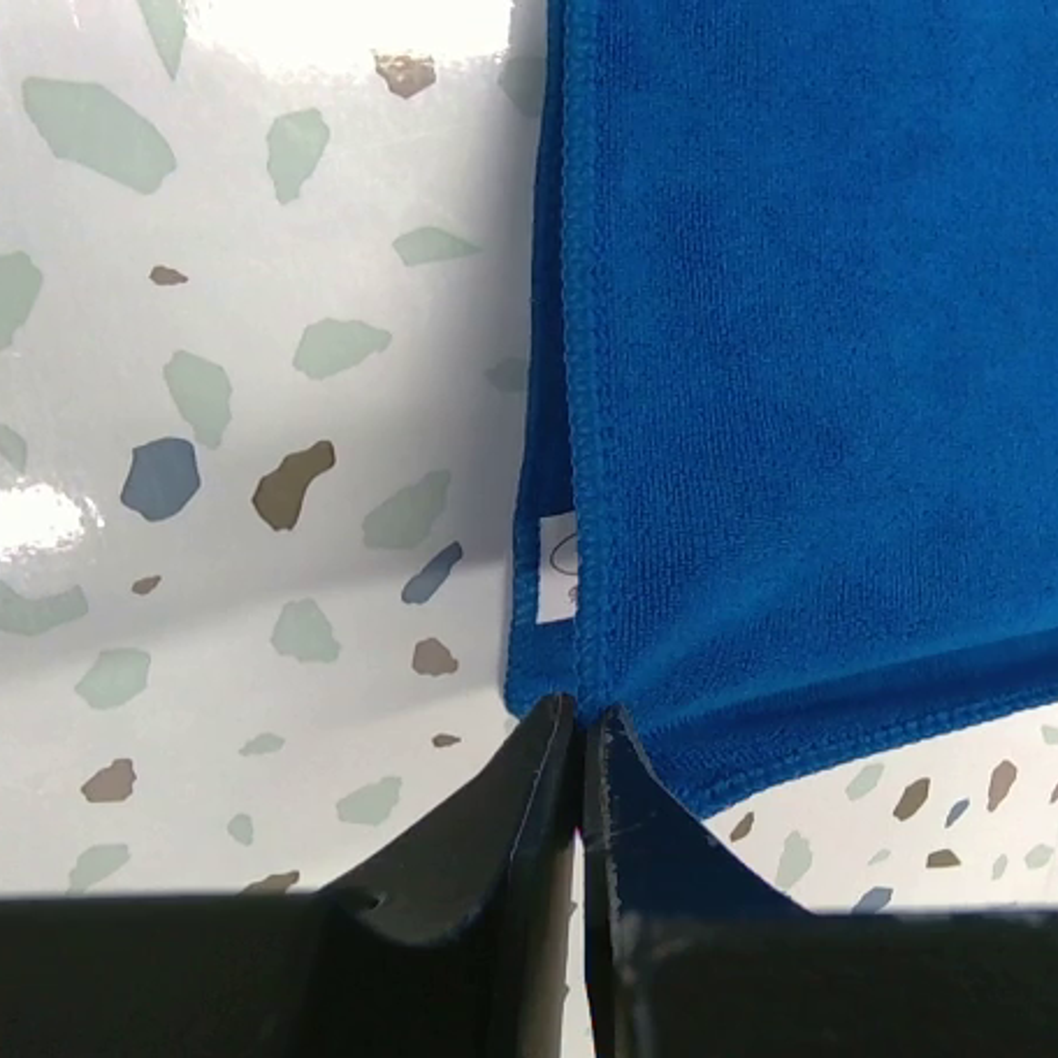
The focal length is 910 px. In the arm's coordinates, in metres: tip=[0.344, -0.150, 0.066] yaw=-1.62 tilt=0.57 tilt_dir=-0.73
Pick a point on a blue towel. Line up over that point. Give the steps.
Blue towel: pixel (943, 416)
Spot straight below the gripper: (493, 583)
Offset right in the image ≈ 0.103 m
Offset up in the image ≈ 0.031 m
Image right, in the arm's axes = (cos(yaw), sin(yaw)) = (cos(-1.62), sin(-1.62)) = (-0.049, -0.999)
Image up, in the arm's axes = (-sin(yaw), cos(yaw)) = (0.999, -0.049)
Move = offset right × image right + offset up × image up = 0.103 × (-0.049, -0.999) + 0.031 × (0.999, -0.049) = (0.026, -0.104) m
Goal = tip + move = (0.344, -0.150) + (0.026, -0.104) = (0.370, -0.254) m
Distance to move = √(0.026² + (-0.104)²) = 0.107 m
Lined up already (within 0.02 m)? 0.107 ≥ 0.02, so no
